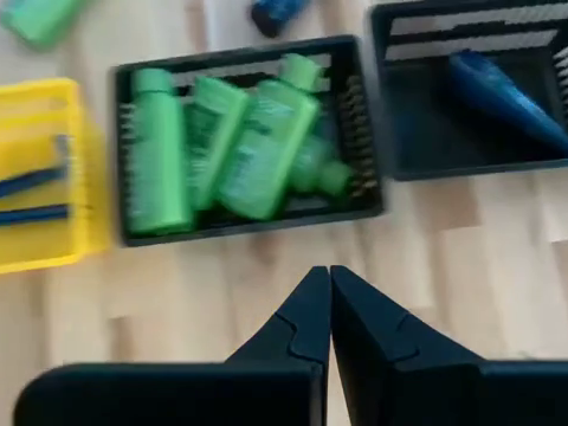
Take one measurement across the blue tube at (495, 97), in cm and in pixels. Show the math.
Actual span ≈ 8.6 cm
Endpoints: (450, 56), (552, 148)
Apparent span = √((552 - 450)² + (148 - 56)²) = 137 px
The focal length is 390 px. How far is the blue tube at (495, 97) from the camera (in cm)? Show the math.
Depth = focal length · actual span / apparent span = 390 · 8.6 / 137 = 24.5 cm
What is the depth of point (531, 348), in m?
0.25
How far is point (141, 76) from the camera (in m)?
0.22
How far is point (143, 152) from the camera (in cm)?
21.3
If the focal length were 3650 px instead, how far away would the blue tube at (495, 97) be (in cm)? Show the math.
Depth = focal length · actual span / apparent span = 3650 · 8.6 / 137 = 229.1 cm
